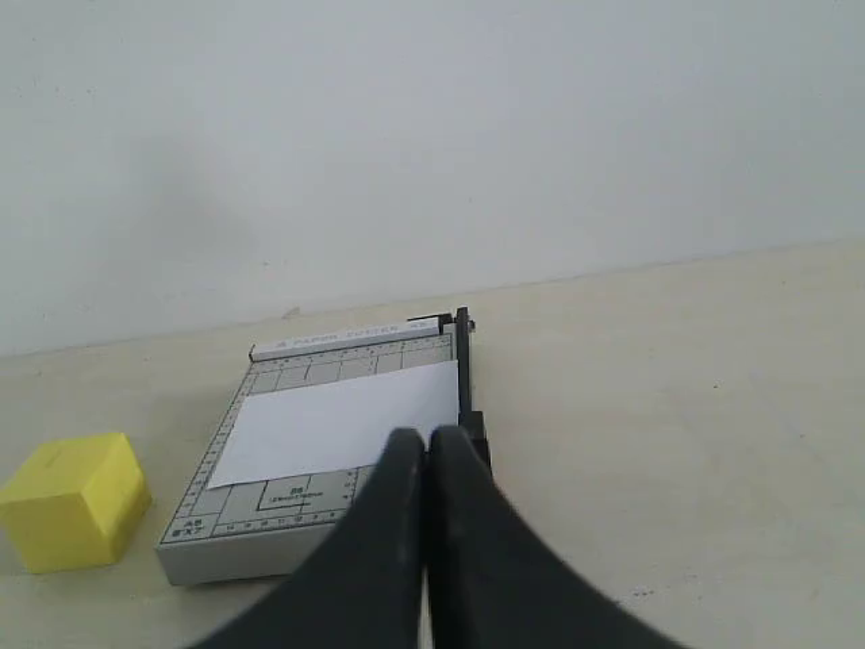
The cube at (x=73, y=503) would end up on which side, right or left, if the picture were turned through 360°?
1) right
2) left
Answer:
2
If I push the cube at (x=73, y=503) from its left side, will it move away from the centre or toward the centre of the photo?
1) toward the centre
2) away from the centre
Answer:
1
